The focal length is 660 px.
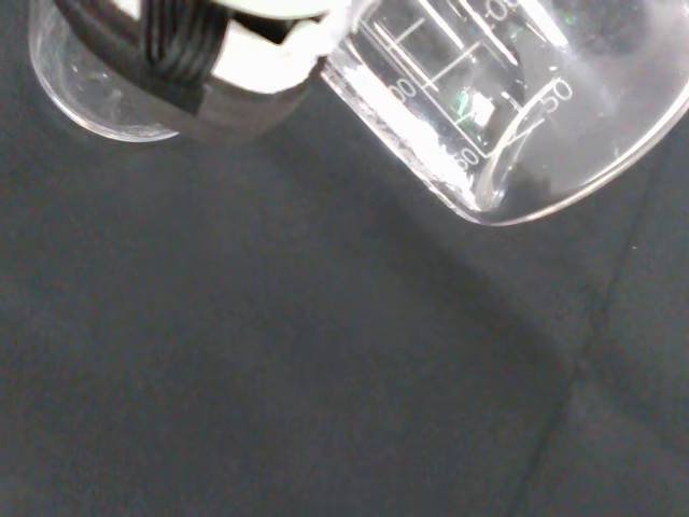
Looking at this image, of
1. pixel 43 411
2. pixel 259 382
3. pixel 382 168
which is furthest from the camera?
pixel 382 168

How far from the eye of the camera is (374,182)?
27.8 cm

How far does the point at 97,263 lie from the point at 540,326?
0.195 m

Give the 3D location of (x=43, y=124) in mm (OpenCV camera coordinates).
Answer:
(-102, -45, 223)

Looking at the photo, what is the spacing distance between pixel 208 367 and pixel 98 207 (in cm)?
6.7

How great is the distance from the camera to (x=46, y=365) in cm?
21.0

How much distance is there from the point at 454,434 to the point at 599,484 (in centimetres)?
8.3

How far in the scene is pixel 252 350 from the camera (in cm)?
24.1

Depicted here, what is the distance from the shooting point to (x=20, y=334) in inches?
8.20

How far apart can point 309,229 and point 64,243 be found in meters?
0.089

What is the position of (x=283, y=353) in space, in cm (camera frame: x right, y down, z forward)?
(-2.4, 3.5, 24.6)

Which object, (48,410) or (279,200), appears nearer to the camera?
(48,410)

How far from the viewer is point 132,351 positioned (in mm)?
223

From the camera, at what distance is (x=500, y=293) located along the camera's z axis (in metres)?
0.299

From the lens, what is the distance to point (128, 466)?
0.707 ft

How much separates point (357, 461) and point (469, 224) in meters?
0.116

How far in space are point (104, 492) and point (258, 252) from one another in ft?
0.316

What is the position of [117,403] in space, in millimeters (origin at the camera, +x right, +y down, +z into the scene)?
(-75, 47, 218)

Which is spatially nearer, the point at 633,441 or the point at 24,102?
the point at 24,102

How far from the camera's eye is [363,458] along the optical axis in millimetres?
254

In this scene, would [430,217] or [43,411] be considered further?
[430,217]

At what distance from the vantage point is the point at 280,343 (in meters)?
0.247

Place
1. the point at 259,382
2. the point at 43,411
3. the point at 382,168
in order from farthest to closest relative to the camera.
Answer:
the point at 382,168 > the point at 259,382 > the point at 43,411
